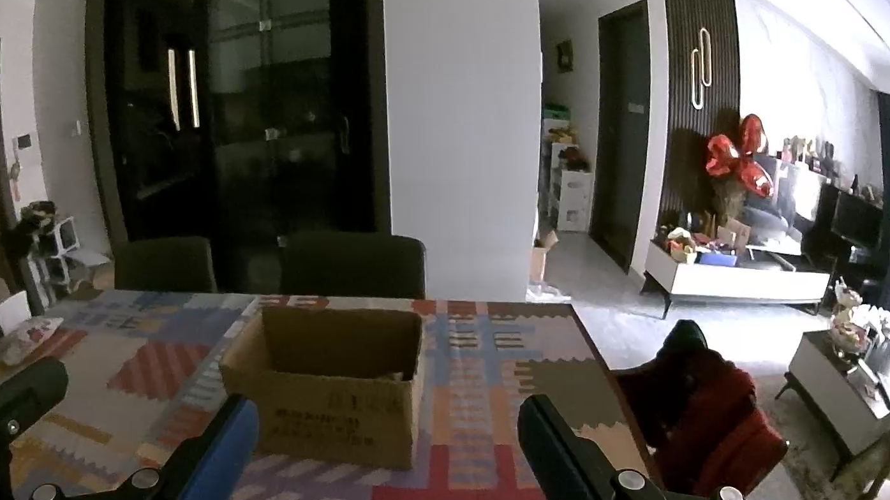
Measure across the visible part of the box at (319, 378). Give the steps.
True span ≈ 20.4 cm
Endpoints: (312, 458), (327, 308)
Span in the image = √((327 − 312)² + (458 − 308)²) = 151 px
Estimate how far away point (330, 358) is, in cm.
56.9
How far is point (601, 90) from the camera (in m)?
2.78
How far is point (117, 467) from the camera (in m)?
0.43
